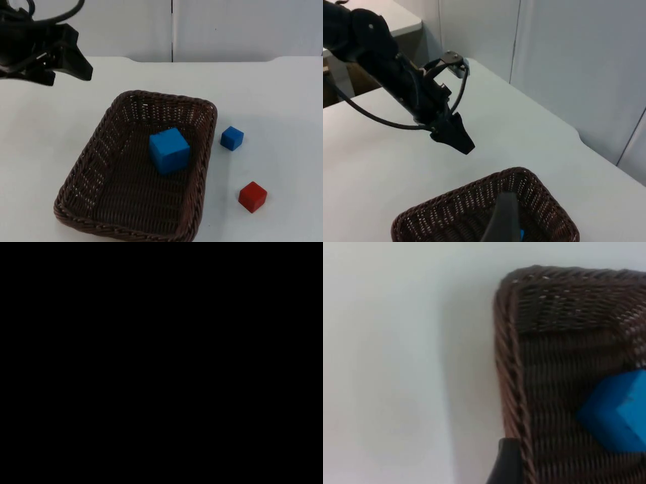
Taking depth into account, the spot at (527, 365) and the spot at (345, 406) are 16.0 cm apart.
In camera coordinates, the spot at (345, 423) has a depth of 26.3 cm.
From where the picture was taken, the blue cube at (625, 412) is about 26.8 cm away.
